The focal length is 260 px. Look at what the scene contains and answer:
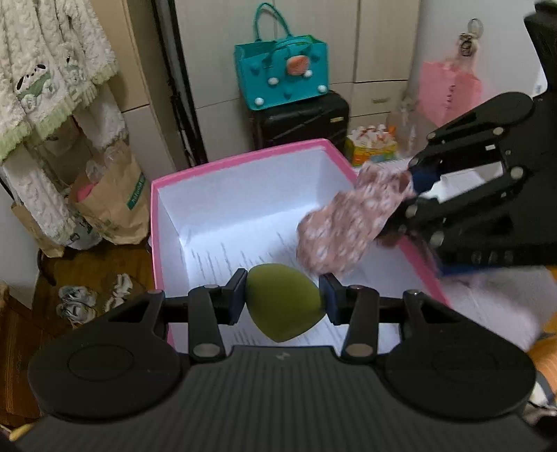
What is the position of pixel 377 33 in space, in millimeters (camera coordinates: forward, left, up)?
(865, -416, 784)

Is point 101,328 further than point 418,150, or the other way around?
point 418,150

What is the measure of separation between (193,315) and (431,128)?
128.0cm

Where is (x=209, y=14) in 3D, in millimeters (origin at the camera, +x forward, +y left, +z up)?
(649, 237, 666)

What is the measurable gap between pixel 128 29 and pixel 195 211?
88.7cm

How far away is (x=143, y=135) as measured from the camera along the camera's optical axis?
3.315ft

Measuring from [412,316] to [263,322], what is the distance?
0.079 metres

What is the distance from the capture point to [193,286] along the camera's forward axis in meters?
0.290

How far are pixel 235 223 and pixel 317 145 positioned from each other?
0.483 feet

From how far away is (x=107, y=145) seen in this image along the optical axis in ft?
2.783

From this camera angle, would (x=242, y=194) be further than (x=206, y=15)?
No

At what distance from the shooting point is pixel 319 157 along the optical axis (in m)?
0.309

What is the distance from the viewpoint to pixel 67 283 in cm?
95.6

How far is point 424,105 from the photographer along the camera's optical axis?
0.958 meters

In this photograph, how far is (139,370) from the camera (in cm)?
4.5

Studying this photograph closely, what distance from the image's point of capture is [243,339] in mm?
251

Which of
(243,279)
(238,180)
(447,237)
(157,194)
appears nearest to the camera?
(447,237)

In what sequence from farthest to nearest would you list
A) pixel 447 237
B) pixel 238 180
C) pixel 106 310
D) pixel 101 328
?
pixel 106 310 > pixel 238 180 > pixel 447 237 > pixel 101 328

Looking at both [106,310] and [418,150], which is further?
[418,150]

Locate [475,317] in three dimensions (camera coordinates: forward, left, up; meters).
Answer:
(0.248, -0.252, -0.134)

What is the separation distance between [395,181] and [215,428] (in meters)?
0.142

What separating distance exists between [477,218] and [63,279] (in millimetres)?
1541

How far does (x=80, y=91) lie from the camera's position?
55.1cm
